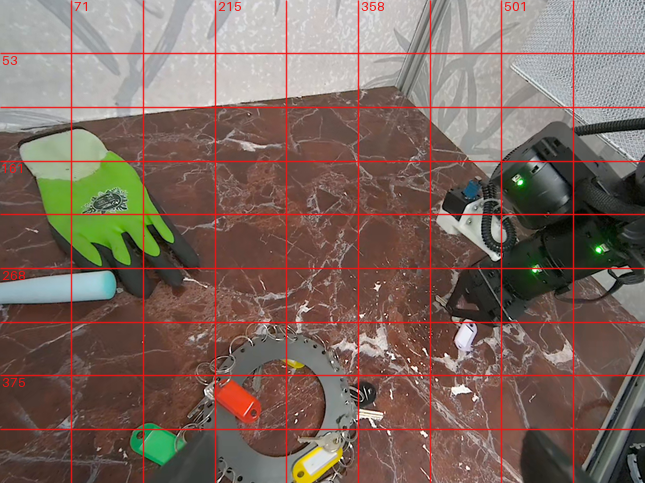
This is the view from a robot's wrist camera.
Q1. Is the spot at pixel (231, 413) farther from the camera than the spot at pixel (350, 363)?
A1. No

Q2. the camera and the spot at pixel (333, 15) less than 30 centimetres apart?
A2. No

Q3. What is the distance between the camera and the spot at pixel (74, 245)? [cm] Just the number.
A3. 39.0

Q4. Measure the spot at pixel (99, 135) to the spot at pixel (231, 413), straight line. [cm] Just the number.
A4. 39.6

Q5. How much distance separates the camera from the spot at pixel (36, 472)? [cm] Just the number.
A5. 29.1

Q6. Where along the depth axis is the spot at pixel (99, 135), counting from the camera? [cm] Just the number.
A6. 51.6

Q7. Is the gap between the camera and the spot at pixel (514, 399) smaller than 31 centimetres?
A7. No

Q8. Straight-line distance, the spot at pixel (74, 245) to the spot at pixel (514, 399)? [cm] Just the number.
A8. 52.4

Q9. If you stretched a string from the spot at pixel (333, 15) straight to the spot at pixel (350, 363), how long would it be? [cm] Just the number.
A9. 57.9

